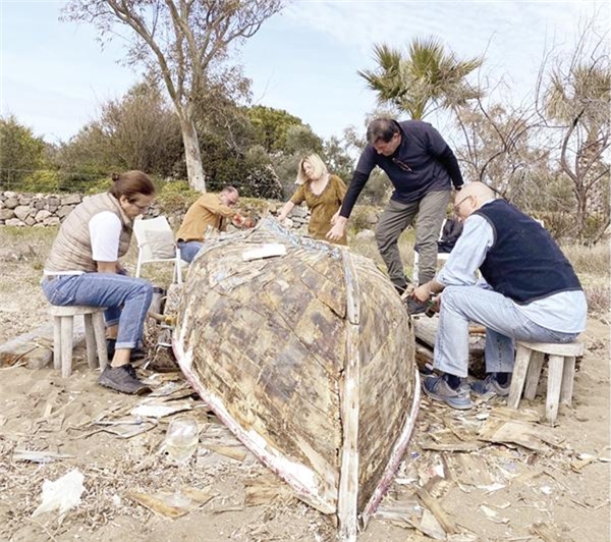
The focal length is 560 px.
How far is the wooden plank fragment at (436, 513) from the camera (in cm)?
234.2
